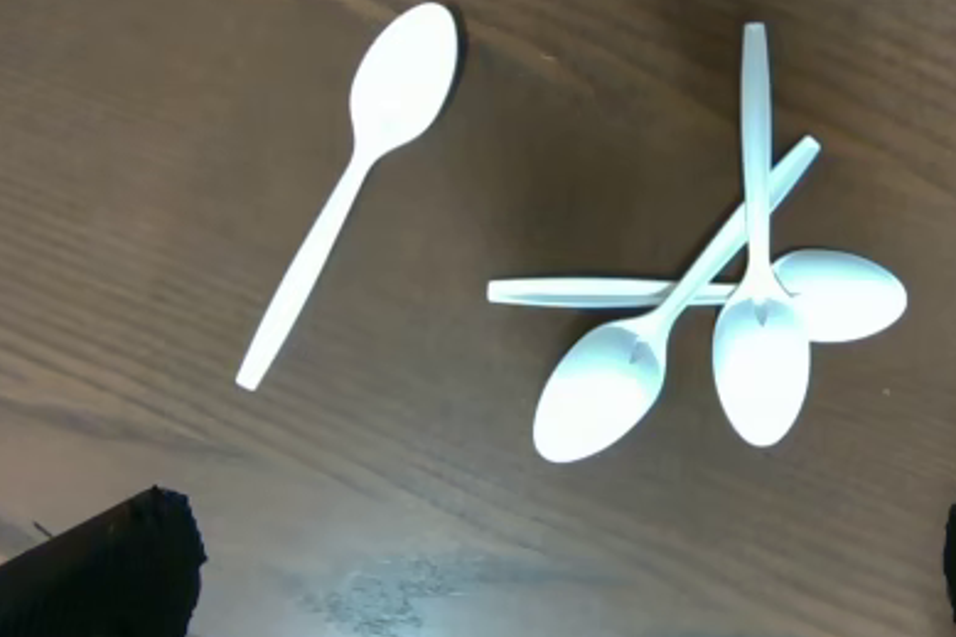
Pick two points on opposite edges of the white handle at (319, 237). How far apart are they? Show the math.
True size ≈ 10.2 cm
Opposite edges: (246, 386), (361, 155)
Size in the image = sqrt((361 - 246)^2 + (386 - 155)^2) = 258 px
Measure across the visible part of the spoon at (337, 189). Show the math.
True size ≈ 14.1 cm
Opposite edges: (266, 310), (446, 8)
Size in the image = sqrt((446 - 266)^2 + (310 - 8)^2) = 352 px
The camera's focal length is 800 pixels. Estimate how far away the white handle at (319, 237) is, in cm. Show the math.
Depth = focal length * true size / size in the image = 800 * 10.2 / 258 = 31.6 cm
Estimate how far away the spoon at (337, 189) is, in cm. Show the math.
Depth = focal length * true size / size in the image = 800 * 14.1 / 352 = 32.0 cm
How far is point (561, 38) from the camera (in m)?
0.341
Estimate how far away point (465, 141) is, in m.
0.330
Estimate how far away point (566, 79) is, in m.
0.337
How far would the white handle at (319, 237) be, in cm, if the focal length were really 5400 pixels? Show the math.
Depth = focal length * true size / size in the image = 5400 * 10.2 / 258 = 213.5 cm
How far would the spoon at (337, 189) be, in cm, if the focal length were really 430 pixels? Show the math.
Depth = focal length * true size / size in the image = 430 * 14.1 / 352 = 17.2 cm
